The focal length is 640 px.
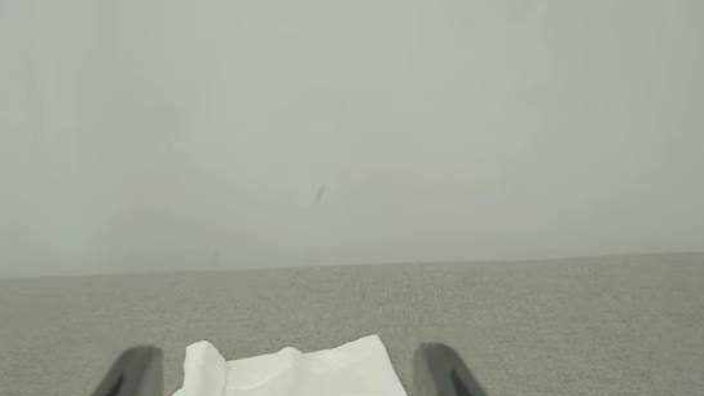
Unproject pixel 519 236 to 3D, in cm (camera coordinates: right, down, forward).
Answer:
(16.2, 3.9, 63.4)

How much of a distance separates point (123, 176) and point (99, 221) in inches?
2.52

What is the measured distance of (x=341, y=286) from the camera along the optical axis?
1.480ft

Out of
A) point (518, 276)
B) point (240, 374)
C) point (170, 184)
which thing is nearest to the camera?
point (240, 374)

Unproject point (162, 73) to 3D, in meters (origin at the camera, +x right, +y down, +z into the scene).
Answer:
(-0.172, -0.112, 0.584)

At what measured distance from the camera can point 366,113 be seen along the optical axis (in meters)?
0.590

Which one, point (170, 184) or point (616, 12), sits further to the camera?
point (170, 184)

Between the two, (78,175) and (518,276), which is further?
(78,175)

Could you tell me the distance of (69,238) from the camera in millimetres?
665

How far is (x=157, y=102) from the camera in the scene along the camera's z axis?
0.597 metres

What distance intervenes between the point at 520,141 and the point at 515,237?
9.7cm

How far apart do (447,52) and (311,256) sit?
238 millimetres

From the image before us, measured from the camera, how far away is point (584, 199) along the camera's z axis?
2.010ft

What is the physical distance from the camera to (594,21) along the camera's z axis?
54.7 cm

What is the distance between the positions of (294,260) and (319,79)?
18.8cm

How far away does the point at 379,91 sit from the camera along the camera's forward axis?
0.581 meters

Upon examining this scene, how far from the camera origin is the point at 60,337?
15.75 inches

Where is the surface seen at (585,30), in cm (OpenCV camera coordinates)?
(18.7, -13.3, 55.1)

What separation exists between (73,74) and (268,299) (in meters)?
0.311

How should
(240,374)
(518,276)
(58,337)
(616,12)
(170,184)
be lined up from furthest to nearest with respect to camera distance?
(170,184) → (616,12) → (518,276) → (58,337) → (240,374)

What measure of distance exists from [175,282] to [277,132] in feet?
0.621

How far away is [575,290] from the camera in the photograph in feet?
1.427

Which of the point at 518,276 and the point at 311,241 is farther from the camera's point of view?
the point at 311,241
